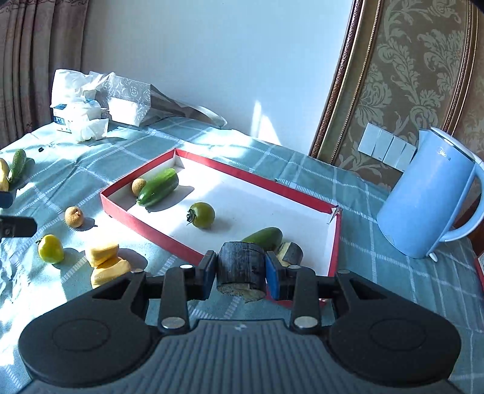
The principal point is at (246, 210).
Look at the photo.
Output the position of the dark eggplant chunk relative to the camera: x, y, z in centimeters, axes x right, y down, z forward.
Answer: 0.1, 3.8, 12.6
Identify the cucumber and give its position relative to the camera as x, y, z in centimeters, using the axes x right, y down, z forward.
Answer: -11.7, -2.1, 31.0
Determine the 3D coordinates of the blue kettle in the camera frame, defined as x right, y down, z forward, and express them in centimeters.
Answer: 33.2, -0.8, 29.2
